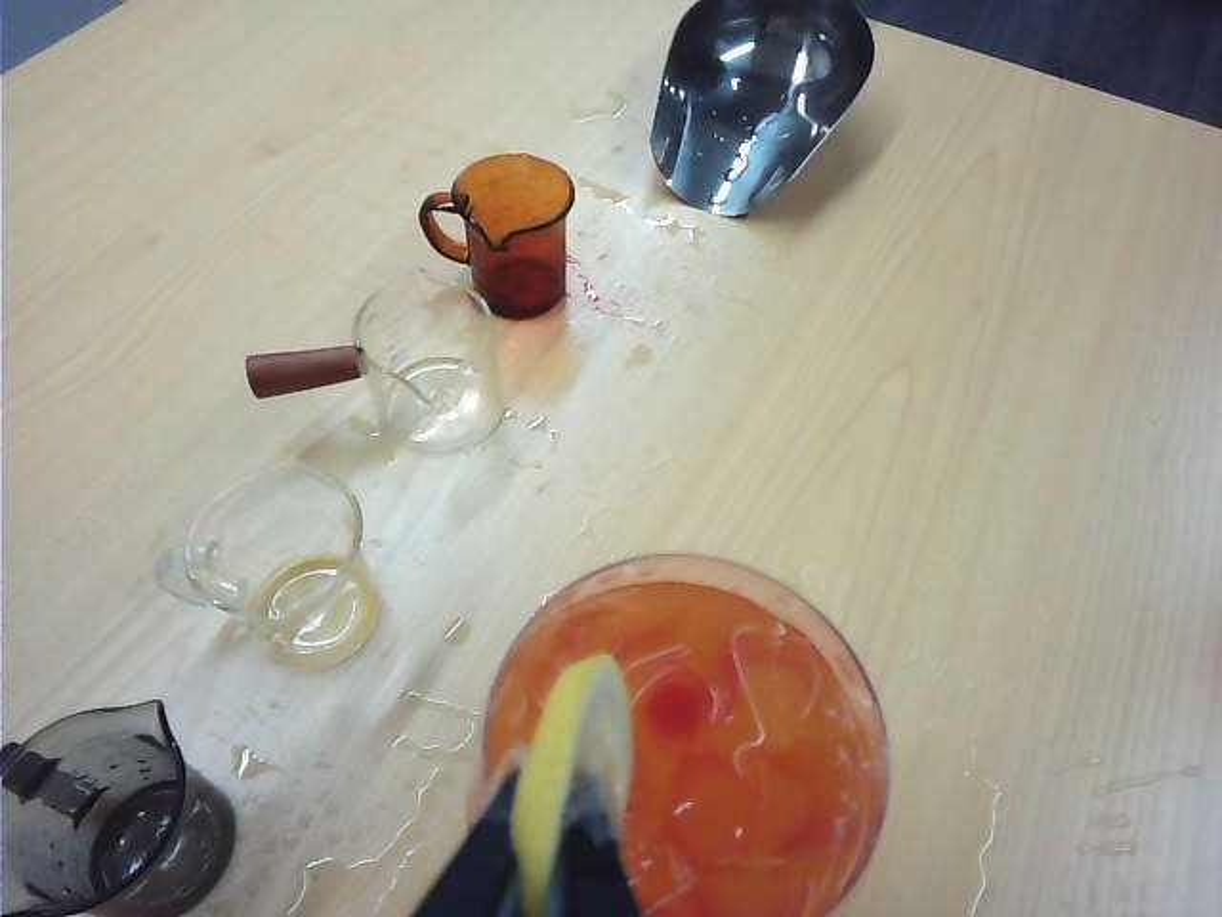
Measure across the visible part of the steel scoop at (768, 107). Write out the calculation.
Actual span: about 11.5 cm
Opposite edges: (657, 107), (848, 107)
Span in the image = 848 - 657 = 191 px
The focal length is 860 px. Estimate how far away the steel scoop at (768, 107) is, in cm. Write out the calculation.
Depth = focal length * actual span / span in the image = 860 * 11.5 / 191 = 51.8 cm
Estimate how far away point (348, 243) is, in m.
0.484
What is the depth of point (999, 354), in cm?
45.8
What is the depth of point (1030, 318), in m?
0.474
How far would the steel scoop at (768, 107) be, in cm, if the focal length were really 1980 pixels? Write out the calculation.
Depth = focal length * actual span / span in the image = 1980 * 11.5 / 191 = 119.2 cm
